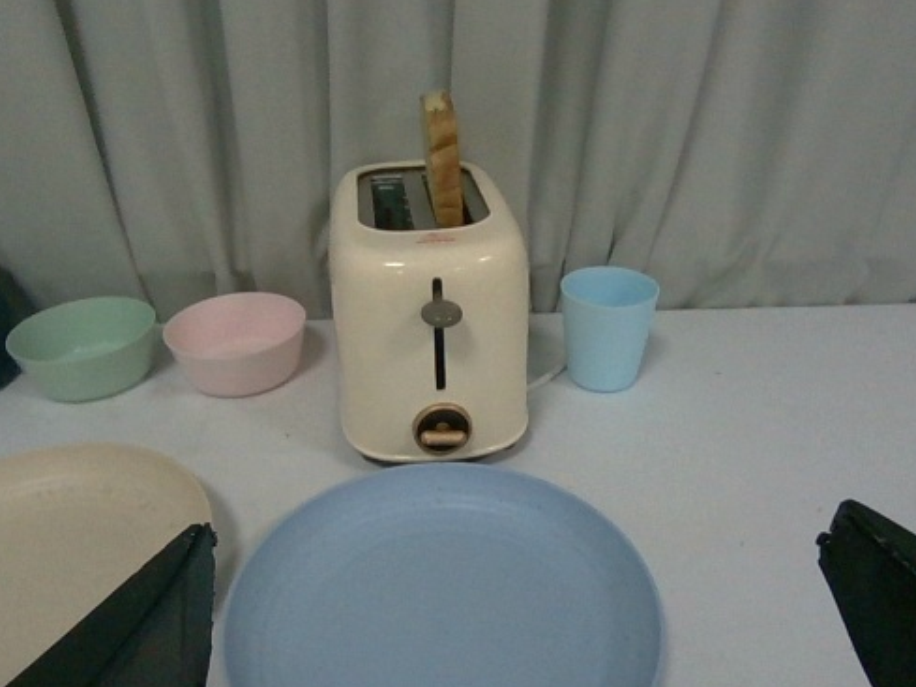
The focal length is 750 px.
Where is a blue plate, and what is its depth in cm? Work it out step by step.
Position in the image: (446, 628)
Edge pixels: (225, 631), (662, 631)
Size in the image = 662 − 225 = 437 px
Actual size ≈ 22.0 cm
Distance = focal length × actual size / size in the image = 750 × 22.0 / 437 = 37.8 cm
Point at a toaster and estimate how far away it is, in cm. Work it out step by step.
Position in the image: (429, 296)
Edge pixels: (335, 317), (529, 303)
Size in the image = √((529 − 335)² + (317 − 303)²) = 195 px
Actual size ≈ 12.6 cm
Distance = focal length × actual size / size in the image = 750 × 12.6 / 195 = 48.5 cm
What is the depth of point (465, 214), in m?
0.53
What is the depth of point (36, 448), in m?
0.56
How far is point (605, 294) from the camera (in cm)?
63.0
